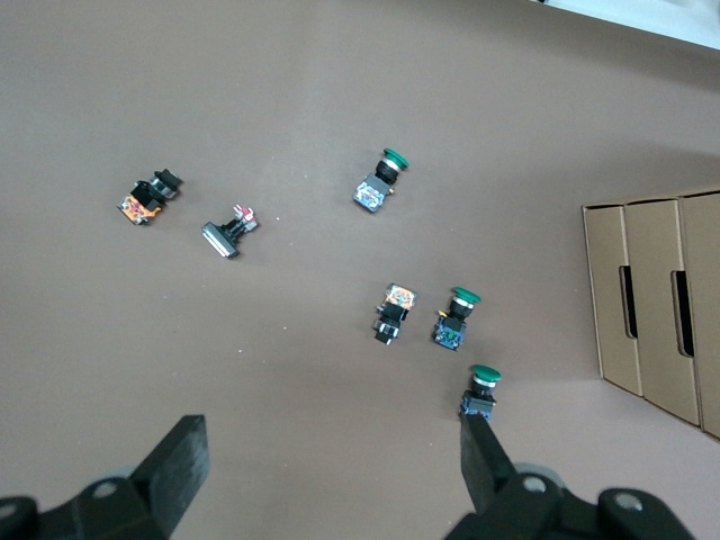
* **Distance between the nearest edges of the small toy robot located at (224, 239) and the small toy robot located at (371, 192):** 13 cm
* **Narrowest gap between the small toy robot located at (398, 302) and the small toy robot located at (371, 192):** 10 cm
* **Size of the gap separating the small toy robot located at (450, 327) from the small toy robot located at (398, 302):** 4 cm
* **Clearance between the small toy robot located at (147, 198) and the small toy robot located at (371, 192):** 22 cm
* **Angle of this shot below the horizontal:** 86 degrees
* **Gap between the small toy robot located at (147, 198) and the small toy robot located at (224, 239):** 6 cm
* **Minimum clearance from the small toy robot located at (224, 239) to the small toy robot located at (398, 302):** 19 cm
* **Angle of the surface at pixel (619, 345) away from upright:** 1 degree
